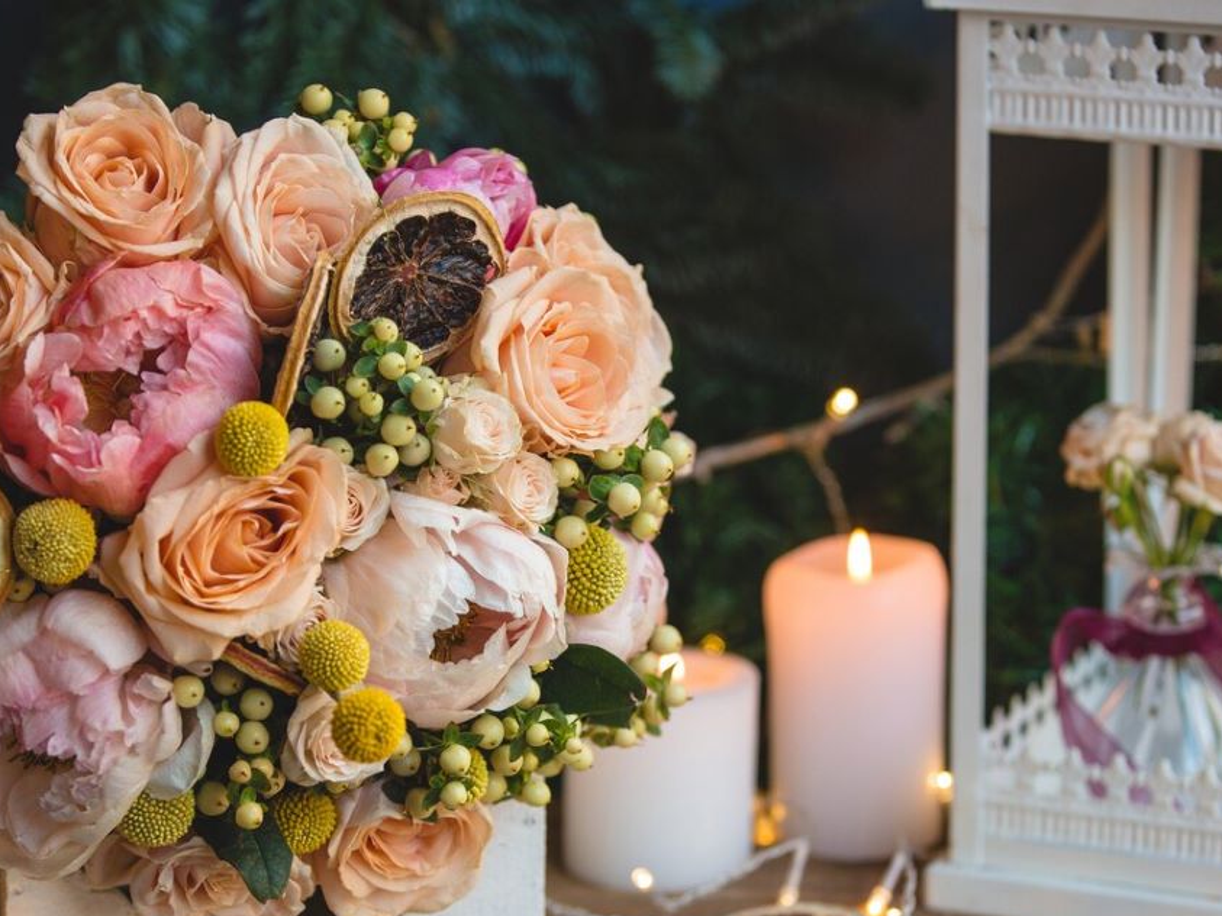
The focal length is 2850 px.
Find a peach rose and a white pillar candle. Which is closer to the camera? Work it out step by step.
Peach rose: pixel (228, 547), depth: about 92.4 cm
White pillar candle: pixel (858, 693), depth: about 122.1 cm
Depths: 92.4 < 122.1
Closer to the camera: peach rose
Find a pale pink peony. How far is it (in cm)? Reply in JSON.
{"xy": [44, 729], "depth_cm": 92.9}
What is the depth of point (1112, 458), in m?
1.149
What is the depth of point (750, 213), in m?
1.367
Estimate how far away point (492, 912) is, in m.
1.068
